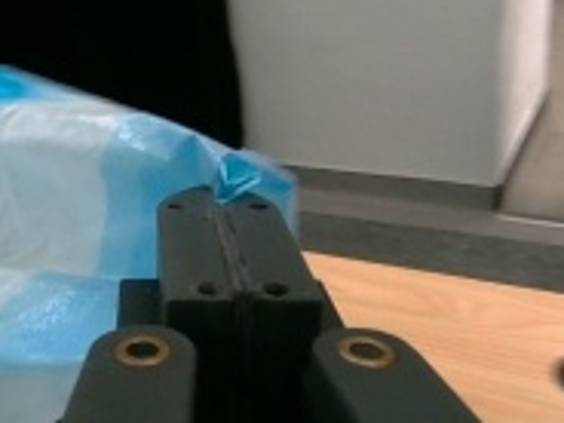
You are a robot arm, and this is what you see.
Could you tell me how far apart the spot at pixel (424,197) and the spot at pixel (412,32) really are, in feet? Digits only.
1.5
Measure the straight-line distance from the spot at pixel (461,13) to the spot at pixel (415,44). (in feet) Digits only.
0.4
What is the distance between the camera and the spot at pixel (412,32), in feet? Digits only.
5.8
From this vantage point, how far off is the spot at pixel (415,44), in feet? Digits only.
5.8
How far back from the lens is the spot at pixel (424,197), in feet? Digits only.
6.4
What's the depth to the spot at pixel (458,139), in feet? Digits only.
6.1
